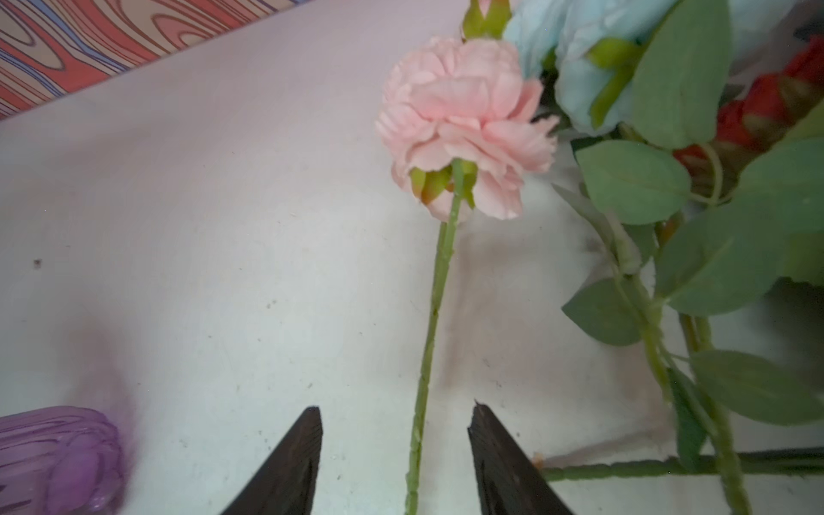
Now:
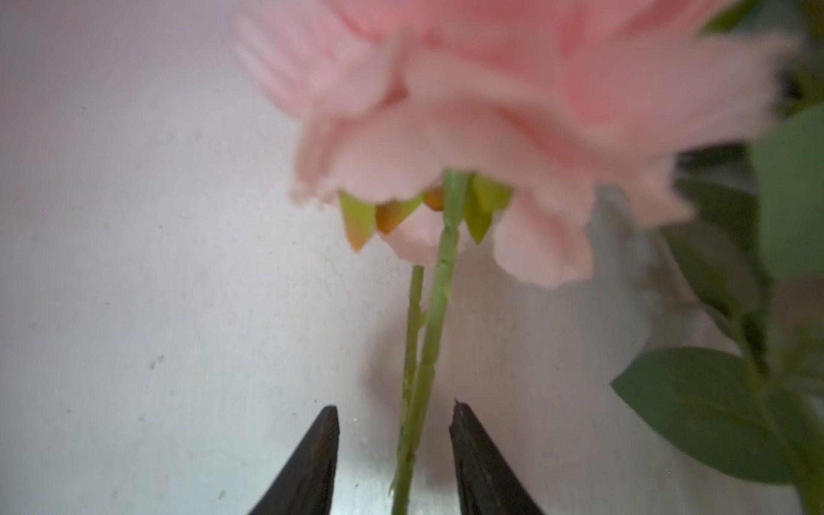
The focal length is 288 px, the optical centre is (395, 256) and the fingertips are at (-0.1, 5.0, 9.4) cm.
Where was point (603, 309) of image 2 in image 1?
[557, 264]
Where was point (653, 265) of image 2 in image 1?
[587, 237]
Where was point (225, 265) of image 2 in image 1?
[320, 244]
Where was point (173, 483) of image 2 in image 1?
[278, 379]
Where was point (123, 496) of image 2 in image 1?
[244, 389]
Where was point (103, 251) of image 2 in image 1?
[240, 237]
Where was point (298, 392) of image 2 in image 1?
[364, 319]
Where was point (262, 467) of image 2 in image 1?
[338, 367]
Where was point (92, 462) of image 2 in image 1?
[224, 368]
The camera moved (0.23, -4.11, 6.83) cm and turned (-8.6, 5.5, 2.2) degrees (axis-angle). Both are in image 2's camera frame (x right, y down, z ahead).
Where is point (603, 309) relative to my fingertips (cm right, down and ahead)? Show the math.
Same point in image 1: (557, 264)
Lens distortion: small
Corrected for the turn = (557, 264) rotated by (8.6, -5.5, -2.2) degrees = (523, 216)
Parallax in y = 216 - 309 = -93 px
Pixels from centre = 216 - 256 = -40 px
Depth = (focal length * move down - pixels from centre * move ahead) / parallax = (288 * (-4.11) - (-40) * 6.83) / (-93) = (-1183.68 - (-273.2)) / (-93) = -910.48 / (-93) = 9.8 cm
Right of the camera = (x - centre x) * depth / focal length = (603 - 395) * 9.8 / 288 = 7.1 cm
Down from the camera = (y - centre y) * depth / focal length = (309 - 256) * 9.8 / 288 = 1.8 cm
From the fingertips = (right, down, depth) - fingertips = (7.1, 1.8, 9.8) - (-0.1, 5.0, 9.4) = (7.2, -3.2, 0.4) cm
If I closed now, would that point be between the fingertips? no
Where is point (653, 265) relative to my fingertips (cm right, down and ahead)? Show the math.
Same point in image 1: (587, 237)
Lens distortion: small
Corrected for the turn = (587, 237) rotated by (8.6, -5.5, -2.2) degrees = (551, 188)
Parallax in x = 551 - 653 = -102 px
Pixels from centre = 551 - 395 = 156 px
Depth = (focal length * move right - pixels from centre * move ahead) / parallax = (288 * 0.23 - 156 * 6.83) / (-102) = (66.24 - 1065.48) / (-102) = -999.24 / (-102) = 9.8 cm
Right of the camera = (x - centre x) * depth / focal length = (653 - 395) * 9.8 / 288 = 8.8 cm
Down from the camera = (y - centre y) * depth / focal length = (265 - 256) * 9.8 / 288 = 0.3 cm
From the fingertips = (right, down, depth) - fingertips = (8.8, 0.3, 9.8) - (-0.1, 5.0, 9.4) = (8.9, -4.7, 0.4) cm
If I closed now, would that point be between the fingertips? no
